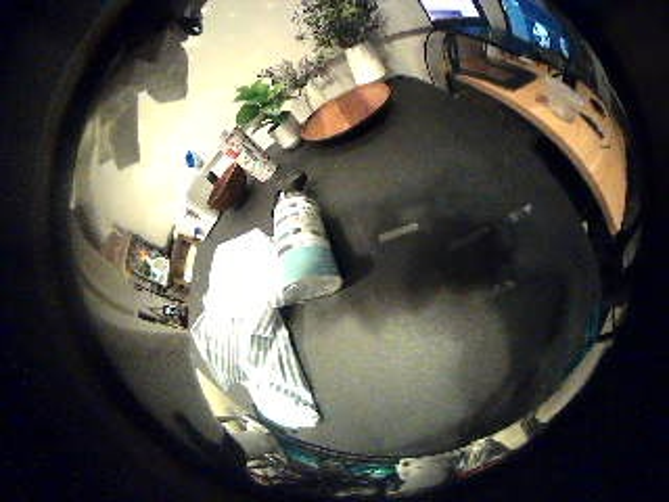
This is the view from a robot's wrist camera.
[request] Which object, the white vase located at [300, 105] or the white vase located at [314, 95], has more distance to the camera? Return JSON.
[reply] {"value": "white vase located at [300, 105]"}
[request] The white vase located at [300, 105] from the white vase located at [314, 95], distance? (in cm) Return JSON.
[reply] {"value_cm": 11.6}
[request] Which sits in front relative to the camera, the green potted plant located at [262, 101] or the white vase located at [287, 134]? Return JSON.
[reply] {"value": "green potted plant"}
